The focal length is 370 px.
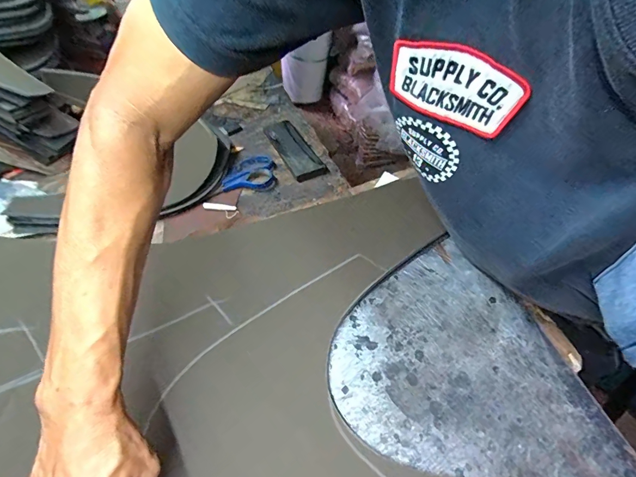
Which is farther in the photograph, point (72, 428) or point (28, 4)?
point (28, 4)

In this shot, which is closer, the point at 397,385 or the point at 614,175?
the point at 614,175

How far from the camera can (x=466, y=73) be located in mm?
216

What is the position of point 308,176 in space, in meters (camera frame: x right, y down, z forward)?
(-0.016, -0.099, 0.577)

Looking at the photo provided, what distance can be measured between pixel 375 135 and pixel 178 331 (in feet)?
4.675

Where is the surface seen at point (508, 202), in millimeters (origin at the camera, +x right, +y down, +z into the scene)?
(132, -25, 257)

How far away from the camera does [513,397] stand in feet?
1.204

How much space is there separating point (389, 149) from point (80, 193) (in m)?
1.545

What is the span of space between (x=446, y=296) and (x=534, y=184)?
21.8 cm

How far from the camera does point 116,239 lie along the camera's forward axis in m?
0.277

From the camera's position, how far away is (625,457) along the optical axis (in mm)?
334

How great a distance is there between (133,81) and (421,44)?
204 millimetres

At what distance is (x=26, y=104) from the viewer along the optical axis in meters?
0.536

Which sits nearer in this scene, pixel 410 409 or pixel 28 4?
pixel 410 409

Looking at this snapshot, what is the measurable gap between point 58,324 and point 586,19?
35.5cm

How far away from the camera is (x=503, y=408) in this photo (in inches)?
14.27

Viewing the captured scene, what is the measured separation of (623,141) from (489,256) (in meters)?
0.137

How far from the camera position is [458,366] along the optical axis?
0.387 m

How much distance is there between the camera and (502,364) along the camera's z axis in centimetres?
38.4

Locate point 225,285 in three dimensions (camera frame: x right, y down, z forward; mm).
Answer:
(-115, 58, 452)

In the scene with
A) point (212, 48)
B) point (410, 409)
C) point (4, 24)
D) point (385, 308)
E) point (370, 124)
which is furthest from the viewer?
point (370, 124)

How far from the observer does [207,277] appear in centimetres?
44.8

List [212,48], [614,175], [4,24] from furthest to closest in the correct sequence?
[4,24] → [212,48] → [614,175]
